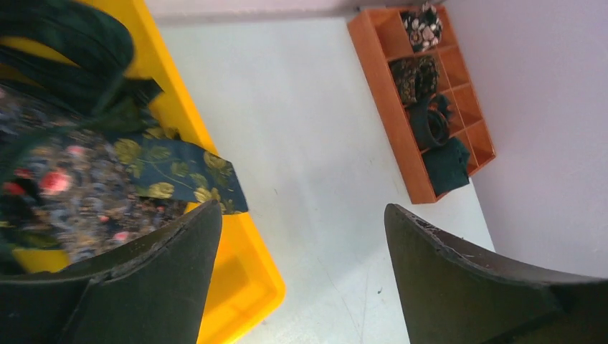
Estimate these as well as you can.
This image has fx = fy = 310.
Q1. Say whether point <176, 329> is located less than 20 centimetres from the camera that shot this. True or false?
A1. true

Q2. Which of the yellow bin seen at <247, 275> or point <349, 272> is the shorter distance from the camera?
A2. the yellow bin seen at <247, 275>

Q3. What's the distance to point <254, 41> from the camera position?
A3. approx. 42.9 centimetres

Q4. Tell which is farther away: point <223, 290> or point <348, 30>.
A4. point <348, 30>

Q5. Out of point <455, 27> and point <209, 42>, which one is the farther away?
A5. point <455, 27>

